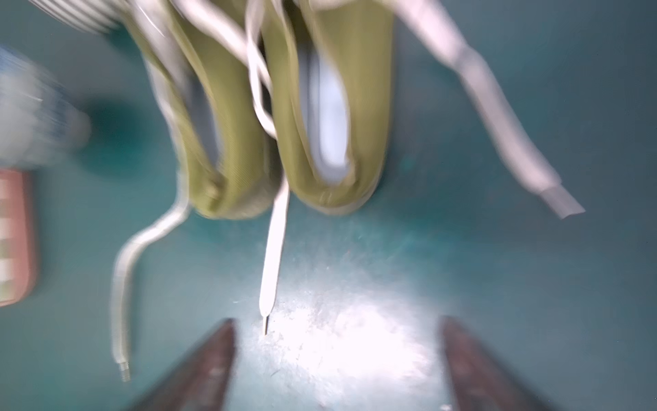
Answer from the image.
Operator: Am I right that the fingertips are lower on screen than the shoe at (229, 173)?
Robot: Yep.
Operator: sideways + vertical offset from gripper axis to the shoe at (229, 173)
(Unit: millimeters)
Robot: Move the gripper 77 millimeters to the left and 30 millimeters up.
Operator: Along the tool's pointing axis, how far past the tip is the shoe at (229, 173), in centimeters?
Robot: 9.6 centimeters in the pointing direction.
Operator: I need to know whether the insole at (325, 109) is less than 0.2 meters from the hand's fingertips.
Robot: Yep.
